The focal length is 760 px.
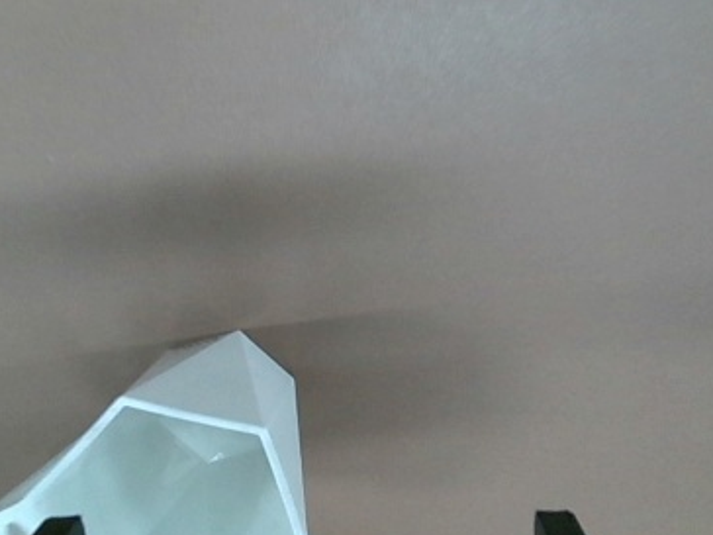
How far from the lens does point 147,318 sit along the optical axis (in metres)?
0.326

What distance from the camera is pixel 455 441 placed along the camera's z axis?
0.337 meters

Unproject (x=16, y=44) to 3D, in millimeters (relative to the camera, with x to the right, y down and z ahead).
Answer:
(-137, -90, 303)

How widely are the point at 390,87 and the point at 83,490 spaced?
0.191 m

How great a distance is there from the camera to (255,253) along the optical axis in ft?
1.049

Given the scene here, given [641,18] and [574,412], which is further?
[574,412]

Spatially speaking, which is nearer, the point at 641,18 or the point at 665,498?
the point at 641,18

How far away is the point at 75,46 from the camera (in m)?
0.303

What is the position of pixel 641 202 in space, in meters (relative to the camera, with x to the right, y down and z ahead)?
(0.119, -0.027, 0.314)

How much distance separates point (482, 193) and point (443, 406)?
0.095 metres

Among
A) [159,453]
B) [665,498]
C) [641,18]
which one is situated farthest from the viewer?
[665,498]

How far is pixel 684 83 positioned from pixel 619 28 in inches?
1.38

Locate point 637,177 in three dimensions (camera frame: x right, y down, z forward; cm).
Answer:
(11.6, -3.7, 31.2)

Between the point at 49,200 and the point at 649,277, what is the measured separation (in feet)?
0.834

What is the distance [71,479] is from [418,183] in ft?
0.565

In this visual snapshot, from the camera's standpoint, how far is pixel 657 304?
1.060 ft

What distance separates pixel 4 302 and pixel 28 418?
5.3cm

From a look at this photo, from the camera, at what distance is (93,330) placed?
327 millimetres

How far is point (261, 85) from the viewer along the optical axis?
0.305 meters

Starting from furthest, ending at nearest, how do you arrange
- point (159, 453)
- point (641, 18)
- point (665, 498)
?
point (665, 498)
point (159, 453)
point (641, 18)

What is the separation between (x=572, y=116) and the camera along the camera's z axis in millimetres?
307

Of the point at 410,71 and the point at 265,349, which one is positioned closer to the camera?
the point at 410,71

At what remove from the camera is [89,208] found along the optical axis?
316mm
